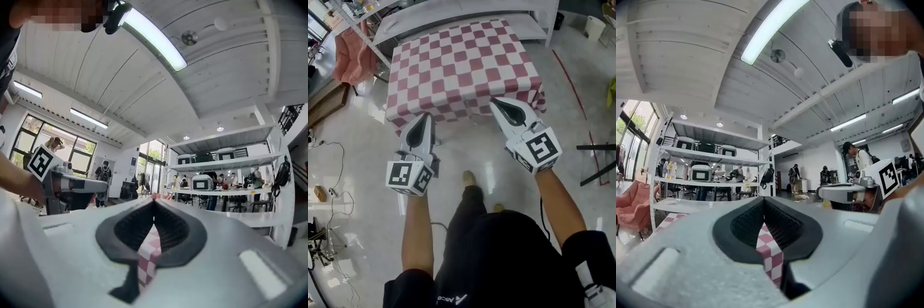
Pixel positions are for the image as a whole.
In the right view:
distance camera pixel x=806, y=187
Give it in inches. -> Somewhere near 192.2 inches.
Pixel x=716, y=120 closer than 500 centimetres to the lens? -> Nope.
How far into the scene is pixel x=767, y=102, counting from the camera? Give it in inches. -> Maybe 85.1 inches.
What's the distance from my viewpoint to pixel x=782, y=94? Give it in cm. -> Maybe 194.2 centimetres.
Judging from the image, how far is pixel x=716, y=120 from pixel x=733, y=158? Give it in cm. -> ~618.4 centimetres
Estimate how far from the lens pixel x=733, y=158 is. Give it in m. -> 1.427 metres.
